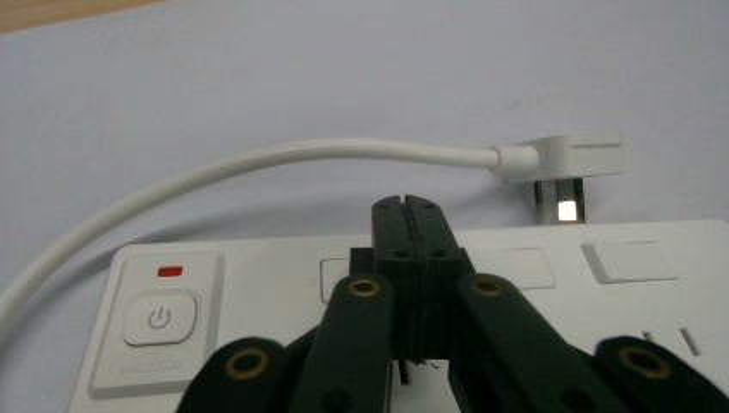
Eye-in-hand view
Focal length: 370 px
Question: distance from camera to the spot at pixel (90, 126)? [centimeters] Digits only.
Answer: 17.1

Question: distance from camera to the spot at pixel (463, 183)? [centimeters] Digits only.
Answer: 17.0

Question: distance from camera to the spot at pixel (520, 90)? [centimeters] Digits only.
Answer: 21.1

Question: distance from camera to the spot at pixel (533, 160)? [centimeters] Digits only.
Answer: 14.2

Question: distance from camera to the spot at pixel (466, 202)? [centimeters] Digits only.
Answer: 16.5

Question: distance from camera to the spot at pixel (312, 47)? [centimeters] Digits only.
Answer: 21.7

